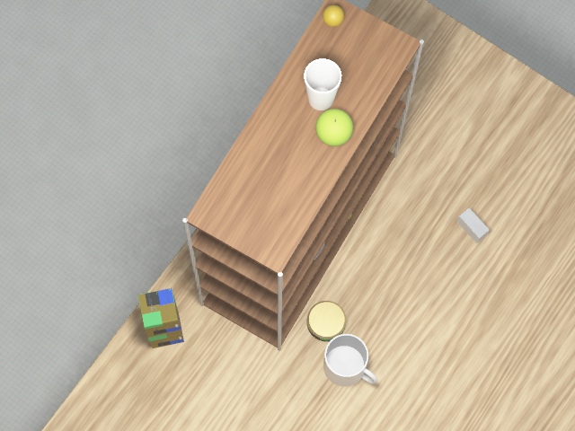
Depth order question: does the mug at (347, 361) come after the ball at (333, 15) going away from the camera?
1) No 2) Yes
2)

Which one is closer up, pixel (310, 136) or pixel (172, 229)?
1) pixel (310, 136) 2) pixel (172, 229)
1)

Along the viewing direction, how far away is the cup at (322, 83)?
1) 6.2ft 2) 8.7ft
2)

Along the viewing direction, how far away is the box at (161, 318)?
1) 18.7ft 2) 9.8ft
2)

Need depth of pixel (263, 372) from the camera.
1) 10.4ft 2) 6.6ft 3) 16.4ft
1)

what is distance of pixel (282, 131) to the camera
1) 2.0ft 2) 5.3ft 3) 3.3ft 4) 8.7ft
4)

